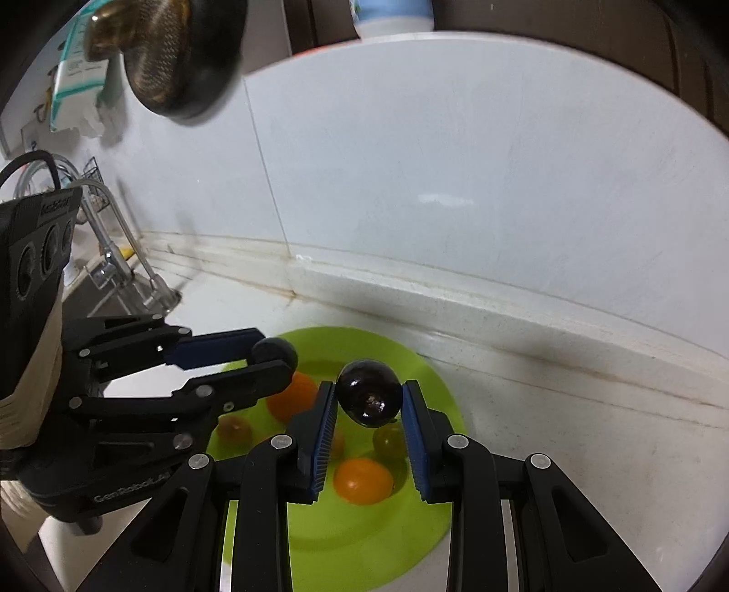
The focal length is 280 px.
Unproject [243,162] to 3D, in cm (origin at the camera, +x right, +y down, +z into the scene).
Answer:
(-12.7, -15.2, 23.3)

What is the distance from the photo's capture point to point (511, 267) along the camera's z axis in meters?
0.196

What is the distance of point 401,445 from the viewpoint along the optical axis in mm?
165

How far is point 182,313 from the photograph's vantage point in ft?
1.084

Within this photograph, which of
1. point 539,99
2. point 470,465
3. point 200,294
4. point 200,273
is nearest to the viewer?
point 470,465

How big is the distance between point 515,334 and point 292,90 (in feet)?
0.894

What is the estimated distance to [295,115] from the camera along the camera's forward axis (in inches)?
7.00

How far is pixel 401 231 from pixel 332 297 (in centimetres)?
11.0

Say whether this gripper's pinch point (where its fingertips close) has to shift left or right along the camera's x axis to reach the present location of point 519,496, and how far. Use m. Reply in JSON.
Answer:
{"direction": "right", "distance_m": 0.040}

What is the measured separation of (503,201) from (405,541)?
0.744 ft

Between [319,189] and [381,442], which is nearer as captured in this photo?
[381,442]

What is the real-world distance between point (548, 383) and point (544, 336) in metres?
0.043

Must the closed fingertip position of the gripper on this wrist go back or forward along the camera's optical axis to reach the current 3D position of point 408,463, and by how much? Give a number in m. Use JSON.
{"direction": "forward", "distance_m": 0.041}

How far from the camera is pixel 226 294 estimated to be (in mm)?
347

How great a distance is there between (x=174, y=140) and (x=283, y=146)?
0.636 feet

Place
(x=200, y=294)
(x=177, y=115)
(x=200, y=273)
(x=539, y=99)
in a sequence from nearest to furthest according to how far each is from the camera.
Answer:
1. (x=539, y=99)
2. (x=177, y=115)
3. (x=200, y=294)
4. (x=200, y=273)

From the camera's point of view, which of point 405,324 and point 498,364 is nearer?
point 498,364

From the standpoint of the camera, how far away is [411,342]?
259 mm

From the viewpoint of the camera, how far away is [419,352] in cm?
24.9

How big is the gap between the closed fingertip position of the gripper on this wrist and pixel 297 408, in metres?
0.086

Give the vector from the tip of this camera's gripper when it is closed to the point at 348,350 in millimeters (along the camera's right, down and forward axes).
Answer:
(-18, -5, 107)

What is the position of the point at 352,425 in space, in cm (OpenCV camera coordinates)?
(-1.2, 8.5, 20.0)

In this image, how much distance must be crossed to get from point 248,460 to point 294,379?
5.35 inches

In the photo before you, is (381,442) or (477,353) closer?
(381,442)

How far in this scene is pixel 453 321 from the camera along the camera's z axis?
243 mm

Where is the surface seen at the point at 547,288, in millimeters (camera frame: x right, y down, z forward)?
(143, -19, 191)

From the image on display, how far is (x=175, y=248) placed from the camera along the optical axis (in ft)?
1.329
